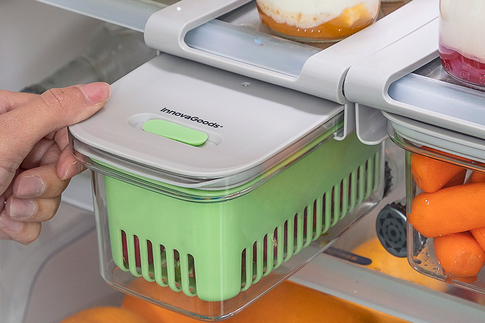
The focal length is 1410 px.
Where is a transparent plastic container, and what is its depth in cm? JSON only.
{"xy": [218, 184], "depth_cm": 64.0}
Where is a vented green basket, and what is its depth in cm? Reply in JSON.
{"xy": [230, 219], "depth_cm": 66.3}
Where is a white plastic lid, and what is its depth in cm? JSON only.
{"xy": [209, 112], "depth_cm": 68.7}
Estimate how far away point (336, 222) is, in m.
0.751
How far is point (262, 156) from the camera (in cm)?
64.8
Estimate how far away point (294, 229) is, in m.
0.734
